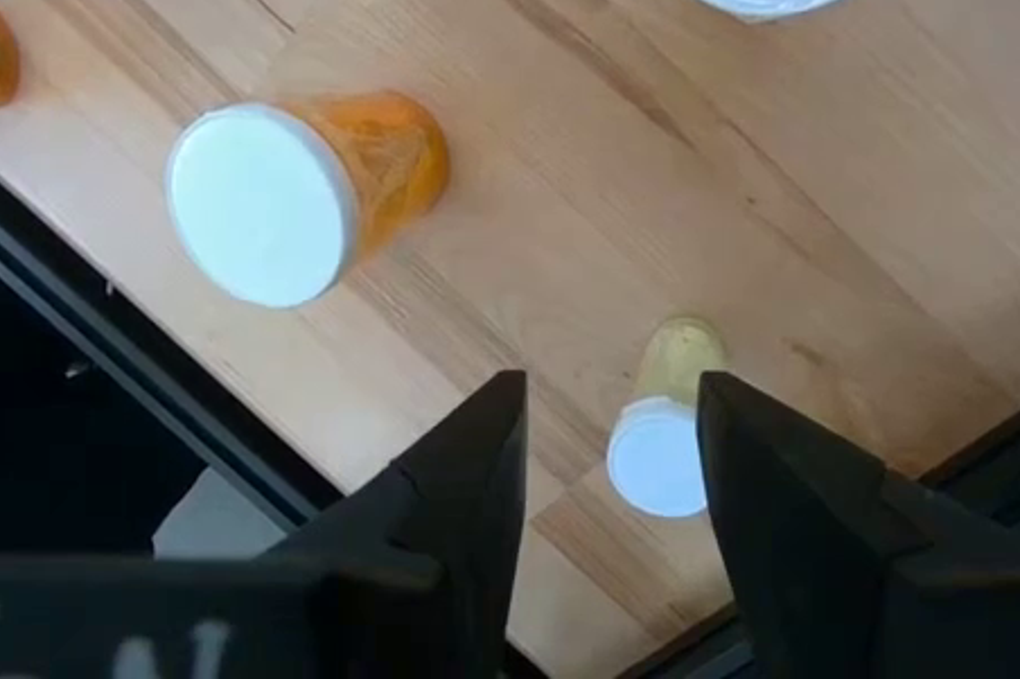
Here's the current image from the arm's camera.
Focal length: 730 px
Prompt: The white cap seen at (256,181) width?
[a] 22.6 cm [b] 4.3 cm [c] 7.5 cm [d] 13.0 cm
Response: b

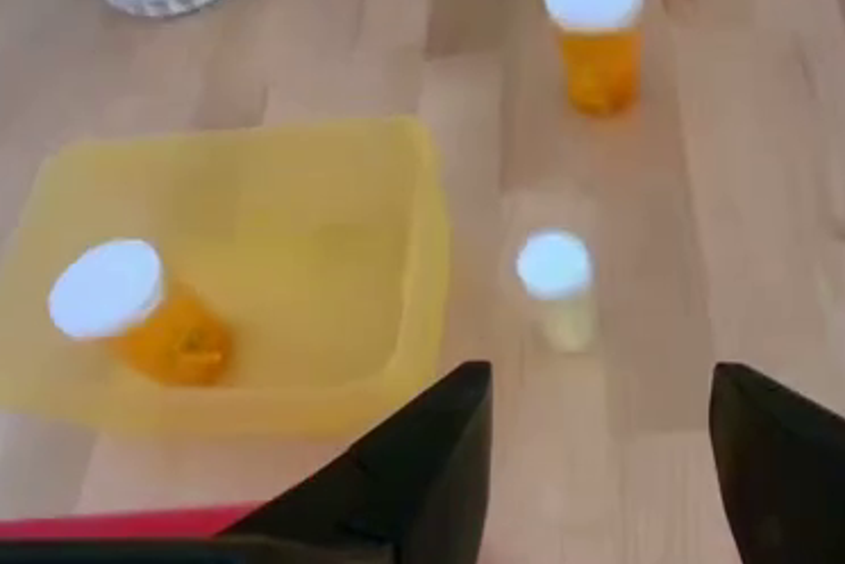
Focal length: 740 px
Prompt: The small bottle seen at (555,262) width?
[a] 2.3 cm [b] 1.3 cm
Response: a

